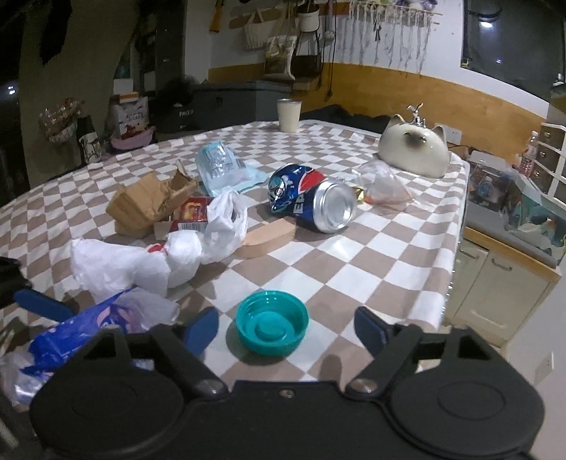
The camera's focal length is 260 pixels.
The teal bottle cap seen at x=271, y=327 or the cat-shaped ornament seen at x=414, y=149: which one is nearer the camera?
The teal bottle cap is closest.
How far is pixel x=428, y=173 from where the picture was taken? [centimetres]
Around 51 cm.
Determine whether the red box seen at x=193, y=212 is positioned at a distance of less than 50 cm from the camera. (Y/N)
Y
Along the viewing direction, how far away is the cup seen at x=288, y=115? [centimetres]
That's 74 cm.
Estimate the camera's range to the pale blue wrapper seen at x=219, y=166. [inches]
Depth: 14 in.
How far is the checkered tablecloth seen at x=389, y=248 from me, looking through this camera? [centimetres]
Looks like 27 cm.
